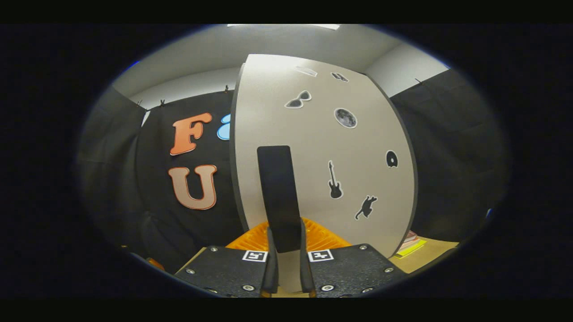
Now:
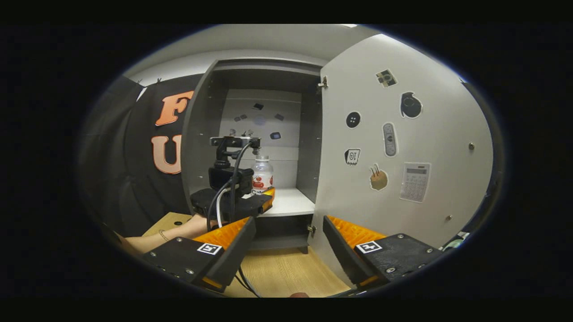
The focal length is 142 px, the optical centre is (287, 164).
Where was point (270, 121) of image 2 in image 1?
hidden
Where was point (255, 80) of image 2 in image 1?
hidden
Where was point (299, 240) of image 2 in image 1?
hidden
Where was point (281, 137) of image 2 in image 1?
hidden
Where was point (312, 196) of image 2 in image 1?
hidden
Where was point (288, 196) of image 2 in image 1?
hidden
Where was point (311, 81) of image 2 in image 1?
hidden
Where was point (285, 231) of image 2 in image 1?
hidden
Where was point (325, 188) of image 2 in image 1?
hidden
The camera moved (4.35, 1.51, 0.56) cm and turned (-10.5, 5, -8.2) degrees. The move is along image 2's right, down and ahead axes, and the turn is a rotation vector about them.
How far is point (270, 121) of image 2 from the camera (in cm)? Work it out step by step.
Match in image 1: hidden, so can't triangulate
Estimated depth ≈ 68.9 cm
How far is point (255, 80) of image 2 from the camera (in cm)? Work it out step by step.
Match in image 1: hidden, so can't triangulate
Estimated depth ≈ 52.7 cm
